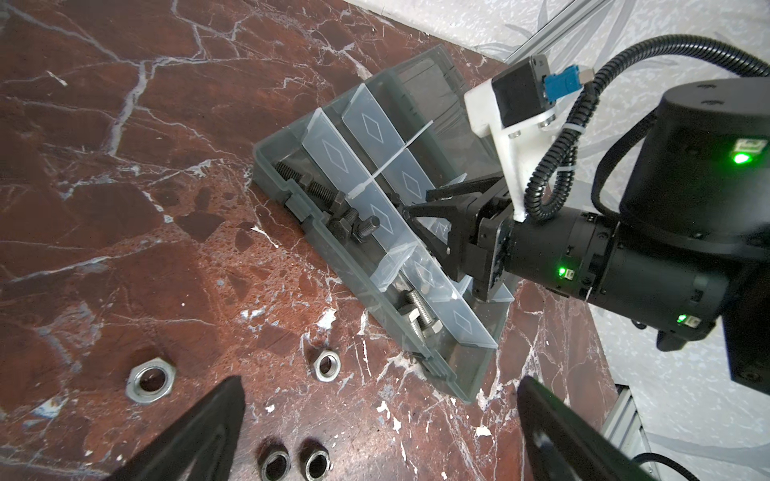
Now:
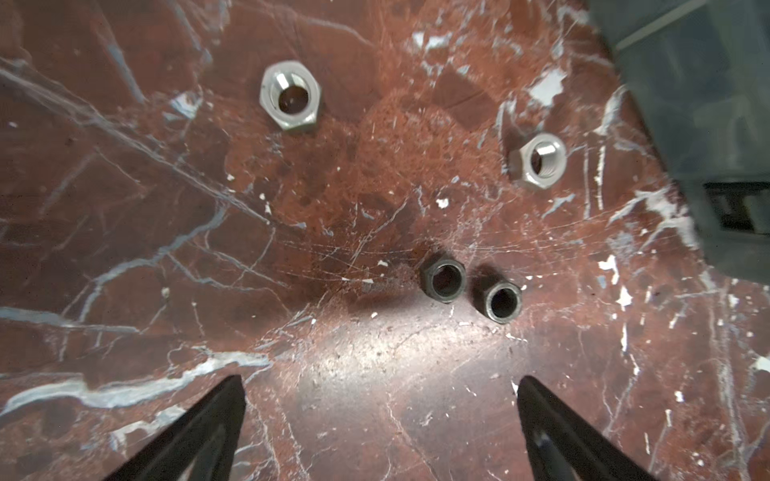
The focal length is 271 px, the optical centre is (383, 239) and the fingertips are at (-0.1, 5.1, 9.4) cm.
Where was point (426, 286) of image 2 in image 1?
[262, 477]
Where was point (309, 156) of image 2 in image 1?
[164, 411]
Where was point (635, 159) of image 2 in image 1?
[382, 341]
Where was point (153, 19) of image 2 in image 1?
[26, 352]
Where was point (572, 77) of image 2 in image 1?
[339, 310]
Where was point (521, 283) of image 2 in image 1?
[331, 442]
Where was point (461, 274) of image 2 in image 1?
[286, 458]
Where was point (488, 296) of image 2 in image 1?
[306, 465]
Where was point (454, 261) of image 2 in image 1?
[281, 450]
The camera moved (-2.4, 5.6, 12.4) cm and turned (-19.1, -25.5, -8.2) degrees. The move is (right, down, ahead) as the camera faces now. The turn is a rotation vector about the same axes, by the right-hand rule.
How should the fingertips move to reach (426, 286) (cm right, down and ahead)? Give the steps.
In image 1: (262, 477)
Lens distortion: small
With the camera's turn undone = (262, 477) rotated by (19.1, 25.5, 8.2) degrees = (381, 330)
Disparity in x = 381 - 426 = -45 px
Pixels from centre = 381 - 383 = -2 px
Depth = (focal length * move right - pixels from centre * move ahead) / disparity = (271 * (-2.4) - (-2) * 12.4) / (-45) = (-650.4 - (-24.8)) / (-45) = -625.6 / (-45) = 13.9 cm
Right of the camera: about 2.2 cm
Down from the camera: about 2.2 cm
Offset = (right, down, depth) - fingertips = (2.2, 2.2, 13.9) - (-0.1, 5.1, 9.4) = (2.3, -2.9, 4.5) cm
If I closed now, would that point be between the fingertips? no
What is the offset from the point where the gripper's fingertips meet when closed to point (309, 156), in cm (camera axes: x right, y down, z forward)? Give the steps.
In image 1: (164, 411)
Lens distortion: small, but non-square pixels can throw off triangulation
Depth: about 12.7 cm
Right of the camera: about -3.5 cm
Down from the camera: about -3.7 cm
Offset = (right, down, depth) - fingertips = (-3.5, -3.7, 12.7) - (-0.1, 5.1, 9.4) = (-3.4, -8.8, 3.3) cm
If I closed now, would that point be between the fingertips? no
